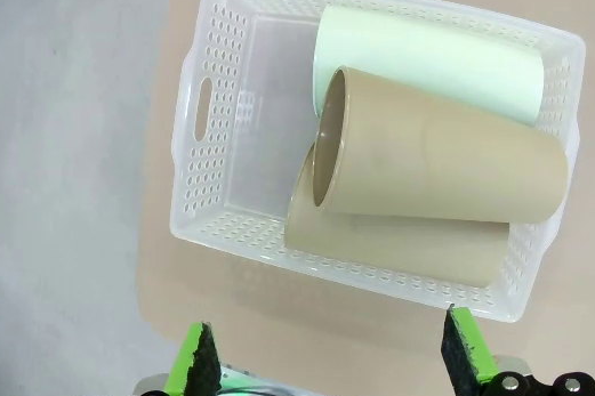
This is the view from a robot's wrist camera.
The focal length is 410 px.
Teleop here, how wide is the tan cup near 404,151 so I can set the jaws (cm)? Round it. 7
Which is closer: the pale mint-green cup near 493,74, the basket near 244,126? pale mint-green cup
